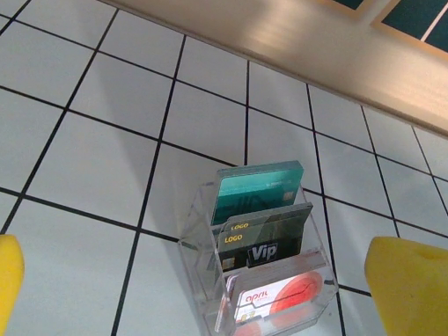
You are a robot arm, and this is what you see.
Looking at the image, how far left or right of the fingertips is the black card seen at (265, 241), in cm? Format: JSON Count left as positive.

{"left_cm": -5.9}

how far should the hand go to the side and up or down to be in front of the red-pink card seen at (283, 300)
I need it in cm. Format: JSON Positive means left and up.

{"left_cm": -7.0, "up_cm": -16.5}

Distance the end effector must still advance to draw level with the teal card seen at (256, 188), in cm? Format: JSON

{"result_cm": 16.4}

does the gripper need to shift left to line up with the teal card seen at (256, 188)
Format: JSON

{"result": false}

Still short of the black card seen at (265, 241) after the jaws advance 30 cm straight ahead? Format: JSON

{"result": false}

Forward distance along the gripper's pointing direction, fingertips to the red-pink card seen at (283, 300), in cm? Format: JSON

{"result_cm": 11.0}

